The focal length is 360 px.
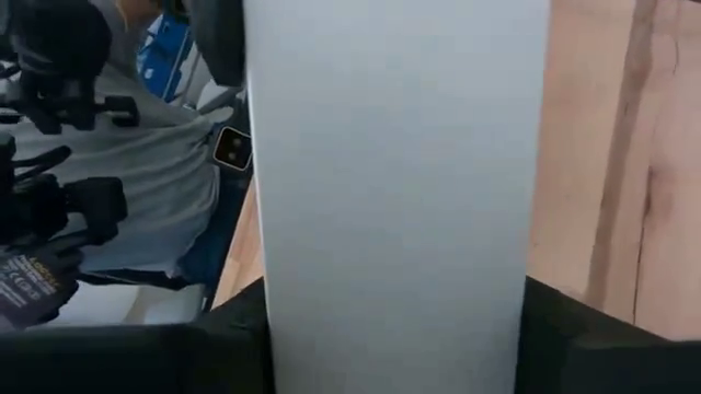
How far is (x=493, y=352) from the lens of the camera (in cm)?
7.0

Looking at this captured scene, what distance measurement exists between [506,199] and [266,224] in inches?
1.65

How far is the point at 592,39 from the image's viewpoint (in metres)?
0.204

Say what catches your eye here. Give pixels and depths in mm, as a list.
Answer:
- strip (394, 275): 64 mm

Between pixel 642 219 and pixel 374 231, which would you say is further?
pixel 642 219

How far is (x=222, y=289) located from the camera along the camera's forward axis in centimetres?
41.5

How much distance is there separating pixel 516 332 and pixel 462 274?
2.0cm

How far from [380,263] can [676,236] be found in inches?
6.44

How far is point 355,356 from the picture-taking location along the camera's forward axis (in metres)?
0.068

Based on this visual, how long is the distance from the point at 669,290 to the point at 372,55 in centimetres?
17.4

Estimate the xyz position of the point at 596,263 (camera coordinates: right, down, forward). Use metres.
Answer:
(0.118, 0.031, 0.171)

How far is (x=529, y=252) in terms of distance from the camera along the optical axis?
7.64 inches

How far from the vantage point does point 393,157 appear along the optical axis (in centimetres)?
5.9

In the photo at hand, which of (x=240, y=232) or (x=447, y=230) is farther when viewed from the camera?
(x=240, y=232)

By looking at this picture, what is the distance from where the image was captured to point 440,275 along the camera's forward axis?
0.212ft

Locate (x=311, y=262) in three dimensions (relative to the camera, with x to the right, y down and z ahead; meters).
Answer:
(-0.007, 0.011, 0.063)

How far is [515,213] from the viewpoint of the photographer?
0.205 ft

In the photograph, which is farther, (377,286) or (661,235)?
(661,235)
